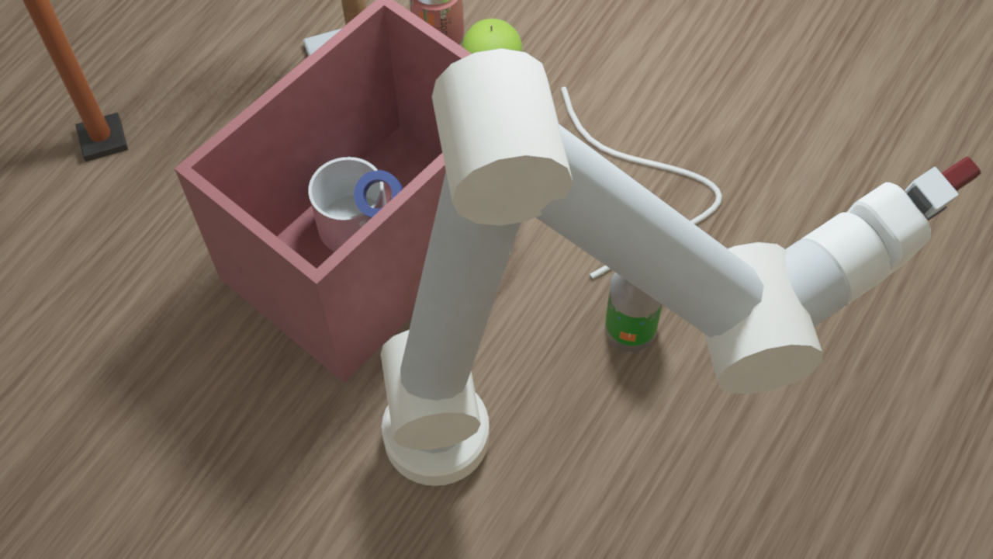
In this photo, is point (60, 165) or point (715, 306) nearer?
point (715, 306)

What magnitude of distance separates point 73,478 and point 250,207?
1.118ft

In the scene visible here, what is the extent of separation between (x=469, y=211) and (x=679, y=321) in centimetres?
57.4

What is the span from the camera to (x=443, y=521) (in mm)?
1303

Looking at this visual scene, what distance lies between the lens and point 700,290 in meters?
0.960

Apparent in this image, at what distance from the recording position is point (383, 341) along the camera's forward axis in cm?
139.9

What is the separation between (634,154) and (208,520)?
647 mm

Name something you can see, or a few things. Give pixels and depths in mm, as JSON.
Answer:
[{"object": "bottle", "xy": [631, 316], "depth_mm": 1325}]

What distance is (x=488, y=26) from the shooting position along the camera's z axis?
5.045 ft

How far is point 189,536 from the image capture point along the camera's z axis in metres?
1.299

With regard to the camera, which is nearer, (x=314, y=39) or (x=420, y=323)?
(x=420, y=323)

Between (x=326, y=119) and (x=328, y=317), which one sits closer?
(x=328, y=317)

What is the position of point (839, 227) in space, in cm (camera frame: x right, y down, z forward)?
(27.7, -4.2, 102.7)

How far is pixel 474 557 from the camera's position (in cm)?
128.4

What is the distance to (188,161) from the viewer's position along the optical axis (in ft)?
4.136

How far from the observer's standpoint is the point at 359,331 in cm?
133.2

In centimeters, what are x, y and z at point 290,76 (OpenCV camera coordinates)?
(-21.3, -21.0, 131.2)

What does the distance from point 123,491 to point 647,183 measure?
683 millimetres
